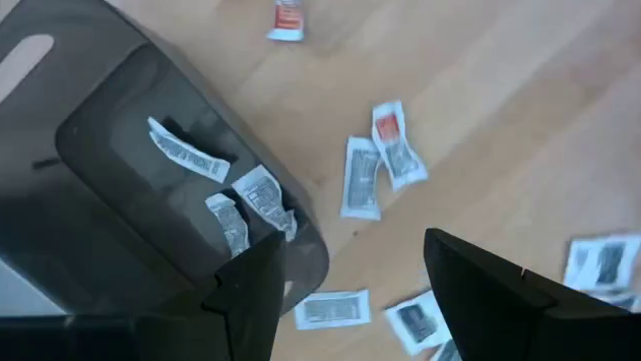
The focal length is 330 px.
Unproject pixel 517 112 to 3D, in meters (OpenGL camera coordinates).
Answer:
(0.143, 0.049, -0.236)

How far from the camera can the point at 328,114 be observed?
0.776 feet

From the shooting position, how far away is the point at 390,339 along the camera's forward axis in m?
0.283

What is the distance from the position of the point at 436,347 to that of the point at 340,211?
0.152 metres

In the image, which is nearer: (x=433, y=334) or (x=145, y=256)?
(x=145, y=256)

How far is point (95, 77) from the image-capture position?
0.741 feet

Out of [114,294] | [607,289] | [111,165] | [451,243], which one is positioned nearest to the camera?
[451,243]

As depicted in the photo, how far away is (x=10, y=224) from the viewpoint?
192mm

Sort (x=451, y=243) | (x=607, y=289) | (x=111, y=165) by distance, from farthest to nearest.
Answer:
(x=607, y=289), (x=111, y=165), (x=451, y=243)

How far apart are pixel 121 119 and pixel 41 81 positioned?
49 mm

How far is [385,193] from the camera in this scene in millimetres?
251

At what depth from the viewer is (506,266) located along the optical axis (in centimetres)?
7.5

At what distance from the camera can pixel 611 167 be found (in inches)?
9.68

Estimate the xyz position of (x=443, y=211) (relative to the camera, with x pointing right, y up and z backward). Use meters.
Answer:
(0.096, -0.024, -0.254)

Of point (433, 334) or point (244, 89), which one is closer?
point (244, 89)

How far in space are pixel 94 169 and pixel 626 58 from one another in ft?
1.281

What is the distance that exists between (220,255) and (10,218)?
13.0cm

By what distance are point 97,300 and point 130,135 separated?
0.372 ft

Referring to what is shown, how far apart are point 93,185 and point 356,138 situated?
0.201 metres

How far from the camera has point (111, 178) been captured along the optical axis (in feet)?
0.811

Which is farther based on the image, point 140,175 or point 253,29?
point 140,175

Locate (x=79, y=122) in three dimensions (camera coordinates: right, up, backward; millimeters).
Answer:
(-174, 42, -237)

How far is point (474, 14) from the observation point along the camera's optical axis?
8.67 inches
